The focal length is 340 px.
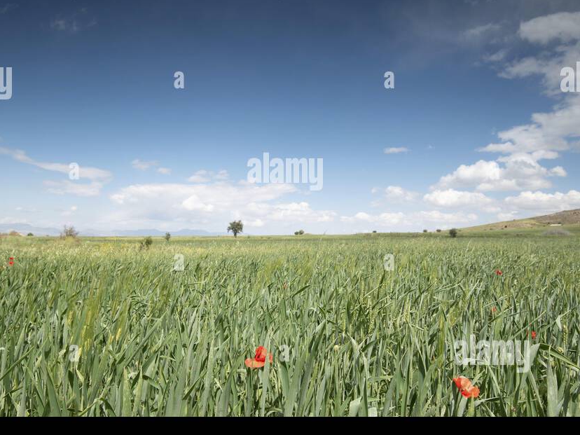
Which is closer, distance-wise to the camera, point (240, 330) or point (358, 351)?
point (358, 351)

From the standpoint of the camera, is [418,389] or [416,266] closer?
[418,389]

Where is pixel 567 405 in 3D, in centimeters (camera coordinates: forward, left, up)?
(139, -111, -75)

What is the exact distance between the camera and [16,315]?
2.55 metres

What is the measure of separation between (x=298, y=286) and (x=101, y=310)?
2.12 metres

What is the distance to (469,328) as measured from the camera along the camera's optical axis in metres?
2.38

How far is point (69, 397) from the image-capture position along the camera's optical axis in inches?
56.7

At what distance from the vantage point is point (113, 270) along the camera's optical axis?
5.21 meters

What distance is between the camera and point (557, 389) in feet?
5.12

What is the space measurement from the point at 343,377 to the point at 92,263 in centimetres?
592

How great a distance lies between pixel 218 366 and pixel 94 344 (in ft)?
2.60

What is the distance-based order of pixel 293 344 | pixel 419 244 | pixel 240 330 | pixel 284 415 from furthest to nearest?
1. pixel 419 244
2. pixel 240 330
3. pixel 293 344
4. pixel 284 415

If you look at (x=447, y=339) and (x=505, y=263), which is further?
(x=505, y=263)

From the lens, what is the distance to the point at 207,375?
4.58ft

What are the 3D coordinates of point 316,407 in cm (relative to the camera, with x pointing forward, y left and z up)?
(133, -10, -73)

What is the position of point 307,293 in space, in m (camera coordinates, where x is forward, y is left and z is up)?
(3.55, -0.18, -0.79)

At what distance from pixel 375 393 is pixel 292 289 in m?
2.29

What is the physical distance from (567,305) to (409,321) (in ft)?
6.90

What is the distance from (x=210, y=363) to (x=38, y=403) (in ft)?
2.37

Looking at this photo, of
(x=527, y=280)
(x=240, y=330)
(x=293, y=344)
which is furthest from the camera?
(x=527, y=280)

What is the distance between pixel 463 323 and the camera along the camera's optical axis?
2.56 meters

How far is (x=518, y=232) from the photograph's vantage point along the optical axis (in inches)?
2690
